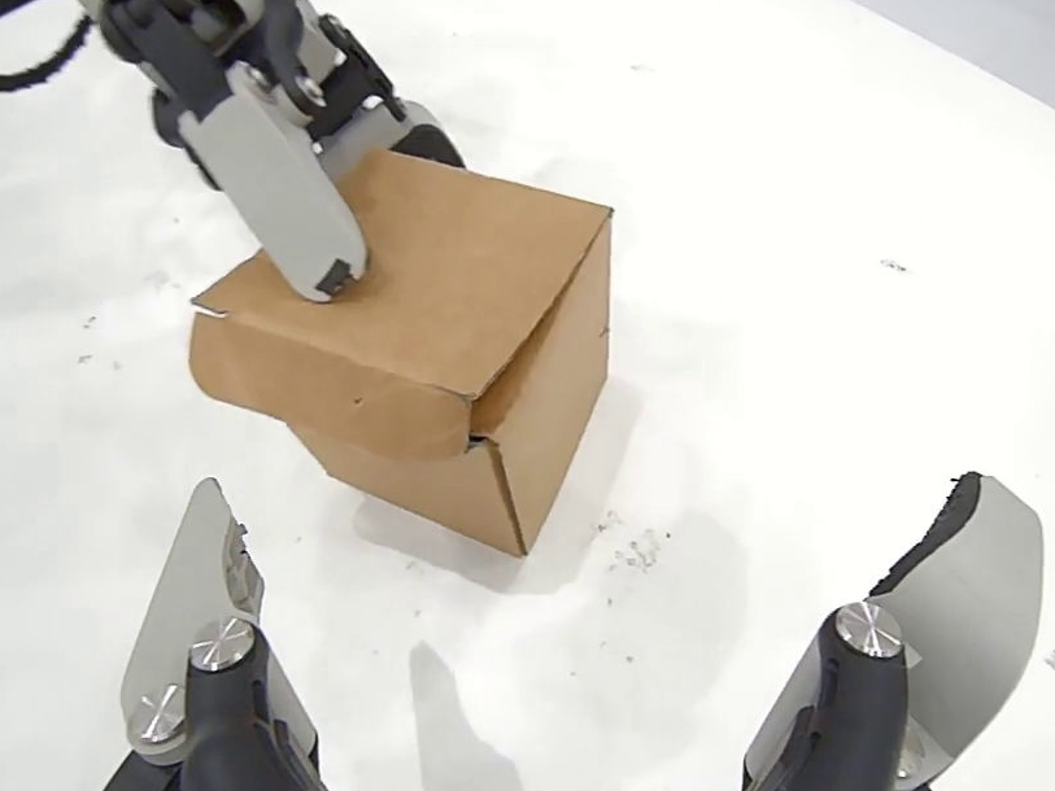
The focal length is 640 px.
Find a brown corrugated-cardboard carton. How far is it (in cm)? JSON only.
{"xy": [445, 384], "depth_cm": 13.8}
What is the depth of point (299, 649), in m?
0.201
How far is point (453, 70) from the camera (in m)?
0.341
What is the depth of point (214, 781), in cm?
7.2
